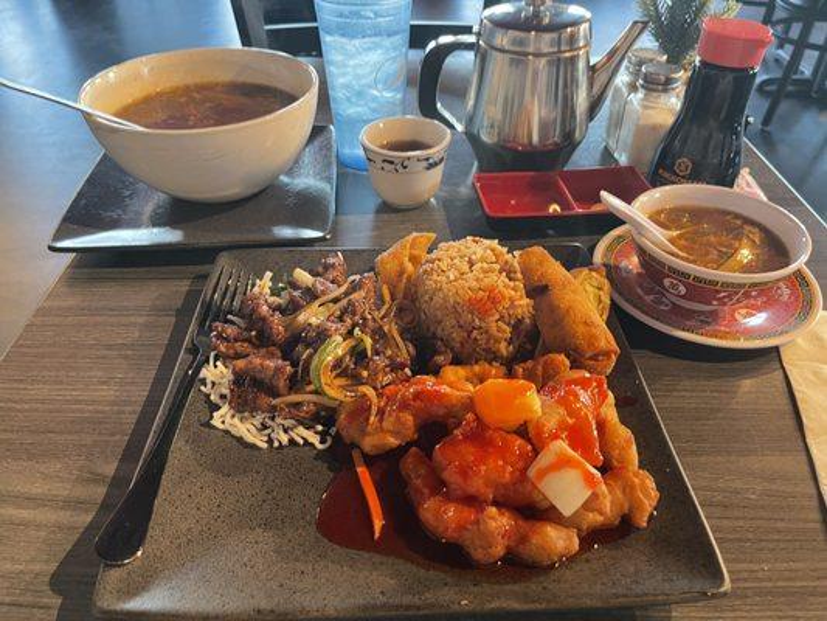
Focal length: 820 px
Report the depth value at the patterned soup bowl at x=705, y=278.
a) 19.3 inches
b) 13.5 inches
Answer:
a) 19.3 inches
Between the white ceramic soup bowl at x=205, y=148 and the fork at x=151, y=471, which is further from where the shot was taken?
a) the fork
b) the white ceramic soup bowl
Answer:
b) the white ceramic soup bowl
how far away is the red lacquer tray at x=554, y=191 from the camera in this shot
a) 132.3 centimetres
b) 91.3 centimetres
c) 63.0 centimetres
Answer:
c) 63.0 centimetres
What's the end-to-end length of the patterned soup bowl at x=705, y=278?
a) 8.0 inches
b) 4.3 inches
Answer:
b) 4.3 inches
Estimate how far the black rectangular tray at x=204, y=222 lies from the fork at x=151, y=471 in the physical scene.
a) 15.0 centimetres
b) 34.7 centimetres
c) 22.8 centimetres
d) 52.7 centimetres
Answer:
c) 22.8 centimetres
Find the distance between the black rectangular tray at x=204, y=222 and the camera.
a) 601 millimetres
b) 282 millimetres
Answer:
a) 601 millimetres
